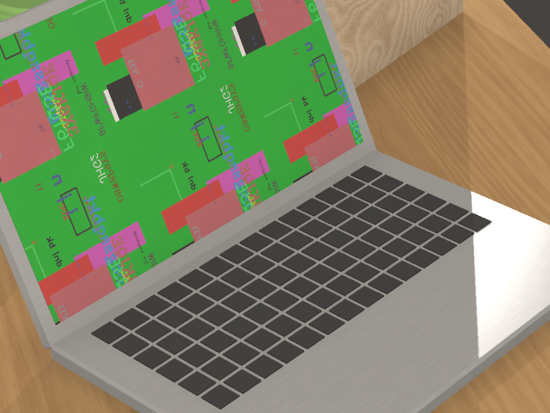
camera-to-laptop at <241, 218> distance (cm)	115
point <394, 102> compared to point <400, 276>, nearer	point <400, 276>
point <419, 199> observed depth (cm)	118
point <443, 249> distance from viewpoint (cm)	113
